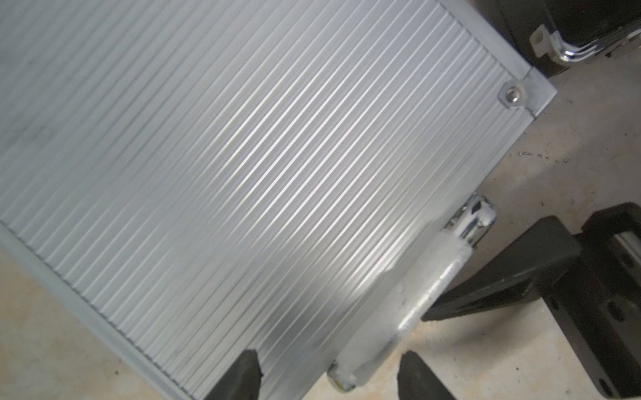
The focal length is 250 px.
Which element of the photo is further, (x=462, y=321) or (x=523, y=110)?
(x=462, y=321)

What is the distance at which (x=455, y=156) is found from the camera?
10.6cm

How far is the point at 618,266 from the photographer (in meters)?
0.107

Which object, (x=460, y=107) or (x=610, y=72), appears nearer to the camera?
(x=460, y=107)

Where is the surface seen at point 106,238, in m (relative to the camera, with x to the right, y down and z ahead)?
(-0.088, 0.015, 0.103)

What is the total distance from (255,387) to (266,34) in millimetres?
129

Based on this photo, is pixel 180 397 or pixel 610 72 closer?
pixel 180 397

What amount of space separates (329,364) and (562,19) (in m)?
0.199

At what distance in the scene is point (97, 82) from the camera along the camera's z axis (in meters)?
0.107

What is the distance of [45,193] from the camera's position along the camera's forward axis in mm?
104

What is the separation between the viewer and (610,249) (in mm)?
110

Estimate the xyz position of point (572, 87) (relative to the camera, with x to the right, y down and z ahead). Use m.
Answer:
(0.169, -0.070, 0.172)

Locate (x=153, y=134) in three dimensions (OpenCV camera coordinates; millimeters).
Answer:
(-69, -25, 106)

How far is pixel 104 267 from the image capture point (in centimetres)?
10.2

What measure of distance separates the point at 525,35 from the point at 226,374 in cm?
21.3

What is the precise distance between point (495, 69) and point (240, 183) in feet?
0.379

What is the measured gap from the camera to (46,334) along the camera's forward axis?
0.522 ft

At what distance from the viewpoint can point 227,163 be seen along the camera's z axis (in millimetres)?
106

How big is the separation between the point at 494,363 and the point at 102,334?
0.221m

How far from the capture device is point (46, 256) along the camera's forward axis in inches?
4.02

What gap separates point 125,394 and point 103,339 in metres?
0.098
